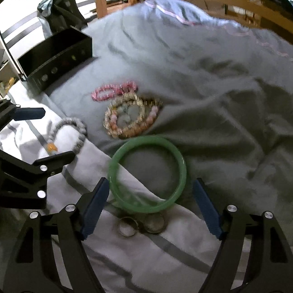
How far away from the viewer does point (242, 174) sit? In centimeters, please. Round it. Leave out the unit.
10
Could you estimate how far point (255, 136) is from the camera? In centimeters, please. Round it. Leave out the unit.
12
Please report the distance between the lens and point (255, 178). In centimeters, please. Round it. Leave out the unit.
10
